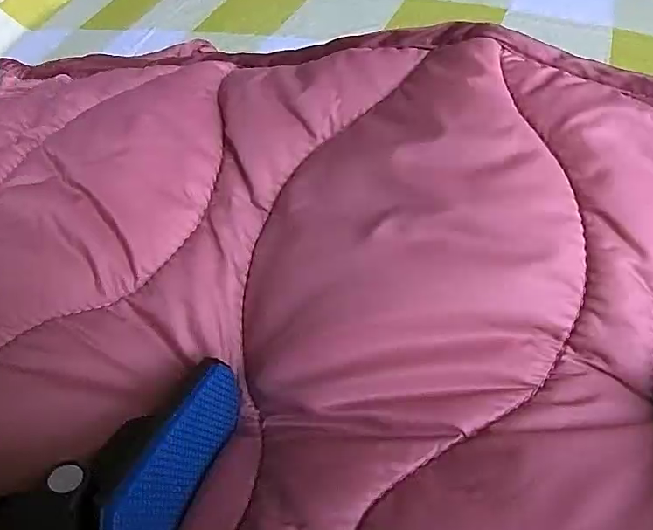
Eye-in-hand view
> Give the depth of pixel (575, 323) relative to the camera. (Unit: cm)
10.1
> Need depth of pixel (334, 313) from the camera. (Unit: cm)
11.0
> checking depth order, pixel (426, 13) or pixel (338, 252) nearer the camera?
pixel (338, 252)
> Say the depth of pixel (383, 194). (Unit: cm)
12.0
